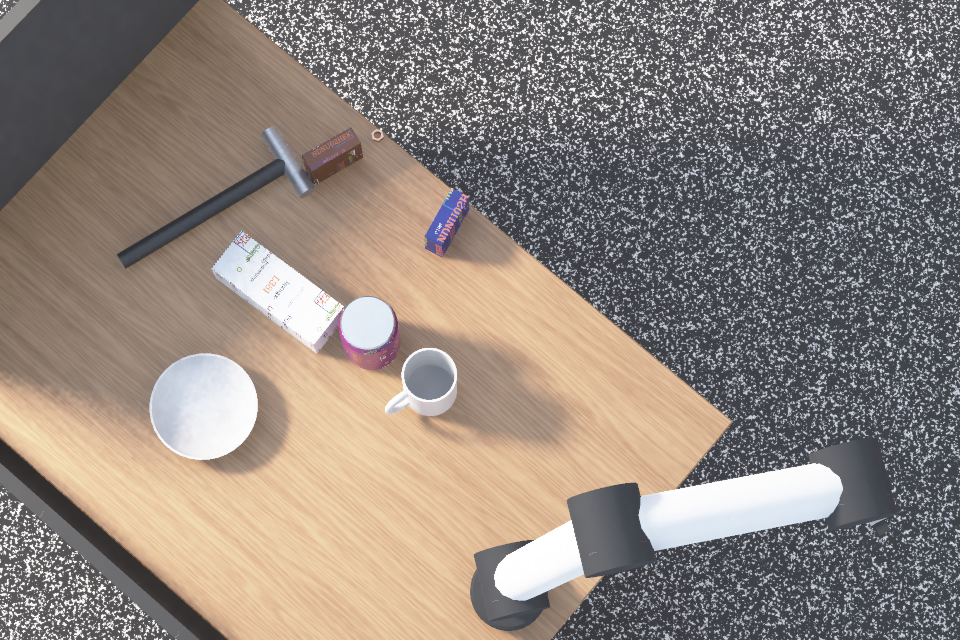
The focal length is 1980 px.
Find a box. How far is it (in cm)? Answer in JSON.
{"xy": [447, 222], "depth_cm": 278.5}
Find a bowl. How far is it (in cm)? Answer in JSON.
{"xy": [203, 406], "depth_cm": 279.2}
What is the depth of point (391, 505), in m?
2.769
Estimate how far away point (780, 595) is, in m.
3.574
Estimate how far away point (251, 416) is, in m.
2.768
